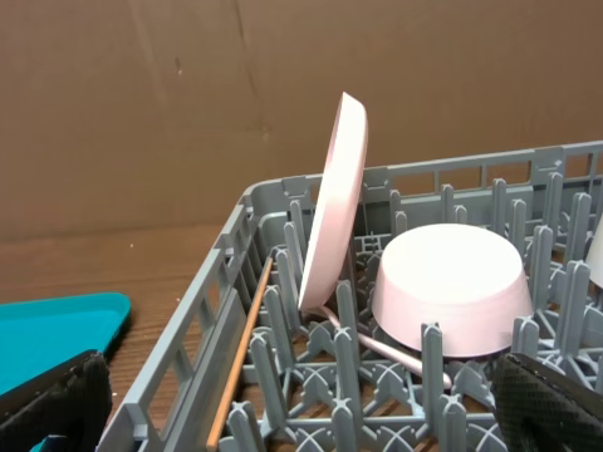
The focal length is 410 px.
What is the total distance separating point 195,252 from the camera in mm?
584

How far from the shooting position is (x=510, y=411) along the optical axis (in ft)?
0.29

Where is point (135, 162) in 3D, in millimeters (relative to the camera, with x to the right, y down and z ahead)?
(-262, -100, 641)

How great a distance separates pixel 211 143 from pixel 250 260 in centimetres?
24.6

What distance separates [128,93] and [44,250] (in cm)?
31.2

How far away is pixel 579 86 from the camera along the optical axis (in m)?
0.52

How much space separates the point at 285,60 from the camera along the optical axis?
54.5 cm

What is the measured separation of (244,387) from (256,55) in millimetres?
420

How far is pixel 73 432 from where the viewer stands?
81mm

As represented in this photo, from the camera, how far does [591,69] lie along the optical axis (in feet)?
1.67

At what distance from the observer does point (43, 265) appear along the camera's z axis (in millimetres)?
626

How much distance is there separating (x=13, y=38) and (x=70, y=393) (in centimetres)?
68.4

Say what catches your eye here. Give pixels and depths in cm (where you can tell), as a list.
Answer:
- plate [334,200]: 26.5 cm
- rack [186,345]

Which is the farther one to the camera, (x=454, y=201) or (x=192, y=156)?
(x=192, y=156)

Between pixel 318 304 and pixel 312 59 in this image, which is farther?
pixel 312 59

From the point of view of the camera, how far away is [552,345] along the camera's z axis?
1.021 feet

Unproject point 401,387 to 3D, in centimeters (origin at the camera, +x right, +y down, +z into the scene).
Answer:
(6.9, 11.2, 28.2)

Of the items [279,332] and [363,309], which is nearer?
[279,332]
